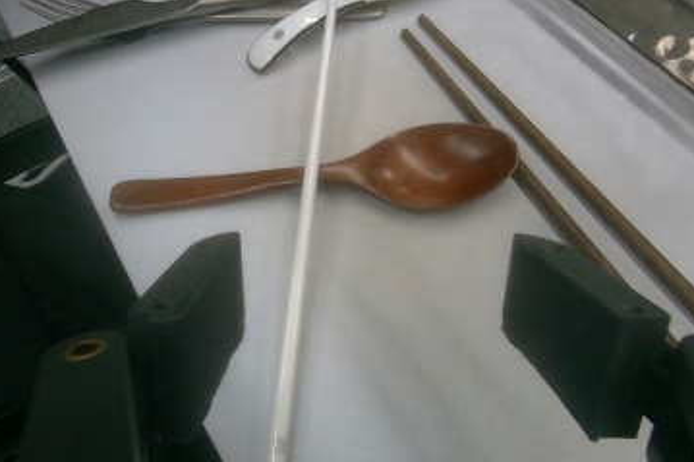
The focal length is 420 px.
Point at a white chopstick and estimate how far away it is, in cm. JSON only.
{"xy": [287, 381], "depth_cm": 16.8}
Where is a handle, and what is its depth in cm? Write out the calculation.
Pixel: (157, 194)
Edges: (110, 198), (297, 183)
Apparent size = sqrt((297 - 110)**2 + (198 - 183)**2) = 188 px
Actual size ~ 8.7 cm
Depth = focal length * actual size / apparent size = 420 * 8.7 / 188 = 19.4 cm
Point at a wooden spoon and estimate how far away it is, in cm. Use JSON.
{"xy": [437, 165], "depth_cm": 17.6}
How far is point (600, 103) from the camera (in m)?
0.20
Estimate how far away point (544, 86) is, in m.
0.21
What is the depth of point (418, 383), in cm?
16.6
